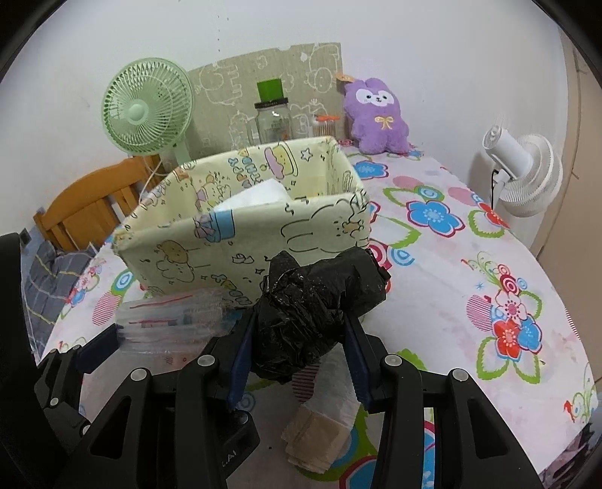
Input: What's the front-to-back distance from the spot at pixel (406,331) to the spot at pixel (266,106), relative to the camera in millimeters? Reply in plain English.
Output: Just about 224mm.
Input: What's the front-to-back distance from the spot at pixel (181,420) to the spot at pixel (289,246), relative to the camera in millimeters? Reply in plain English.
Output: Just about 103mm.
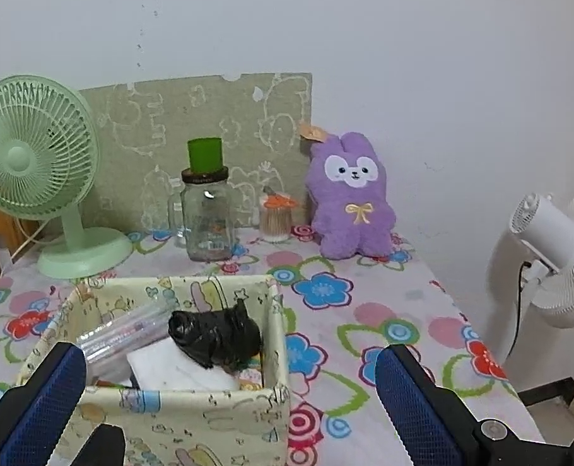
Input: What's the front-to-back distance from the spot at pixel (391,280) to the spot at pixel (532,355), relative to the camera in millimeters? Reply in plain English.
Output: Just about 459mm.
